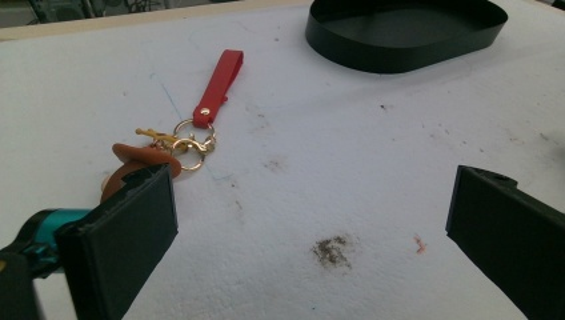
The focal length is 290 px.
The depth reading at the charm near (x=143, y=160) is 0.171 metres.
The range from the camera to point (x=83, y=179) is 0.186 metres.
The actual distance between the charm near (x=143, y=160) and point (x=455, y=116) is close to 0.266 metres.
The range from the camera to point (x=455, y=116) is 0.269 metres.
